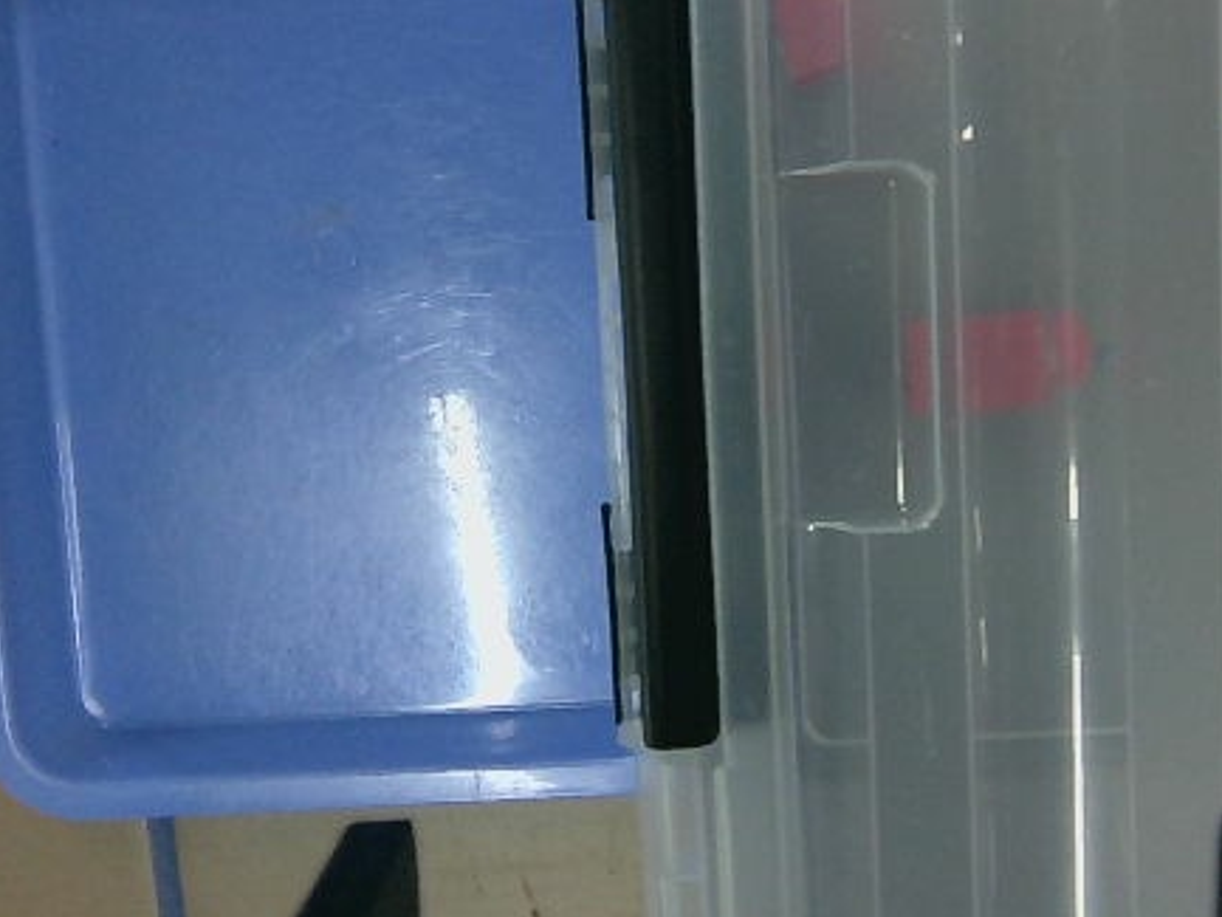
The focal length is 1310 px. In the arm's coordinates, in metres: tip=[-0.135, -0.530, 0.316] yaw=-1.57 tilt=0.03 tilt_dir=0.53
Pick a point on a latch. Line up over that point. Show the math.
Latch: pixel (664, 354)
Where the gripper would land: (773, 453)
Gap right in the image ≈ -0.028 m
Gap up in the image ≈ 0.049 m
Image right, in the arm's axes = (cos(yaw), sin(yaw)) = (cos(-1.57), sin(-1.57)) = (0.001, -1.000)
Image up, in the arm's axes = (-sin(yaw), cos(yaw)) = (1.000, 0.001)
Move = gap right · image right + gap up · image up = -0.028 · (0.001, -1.000) + 0.049 · (1.000, 0.001) = (0.049, 0.028) m
Goal = tip + move = (-0.135, -0.530) + (0.049, 0.028) = (-0.086, -0.502) m
Distance to move = √(0.049² + 0.028²) = 0.056 m
Lined up before moving (within 0.02 m)? 0.056 ≥ 0.02, so no
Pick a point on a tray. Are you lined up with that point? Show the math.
Tray: pixel (297, 297)
Where the gripper would land: (773, 453)
Gap right in the image ≈ -0.170 m
Gap up in the image ≈ 0.057 m
Image right, in the arm's axes = (cos(yaw), sin(yaw)) = (cos(-1.57), sin(-1.57)) = (0.001, -1.000)
Image up, in the arm's axes = (-sin(yaw), cos(yaw)) = (1.000, 0.001)
Move = gap right · image right + gap up · image up = -0.170 · (0.001, -1.000) + 0.057 · (1.000, 0.001) = (0.057, 0.170) m
Goal = tip + move = (-0.135, -0.530) + (0.057, 0.170) = (-0.078, -0.360) m
Distance to move = √(0.057² + 0.170²) = 0.179 m
Lined up (within 0.02 m)? 0.179 ≥ 0.02, so no
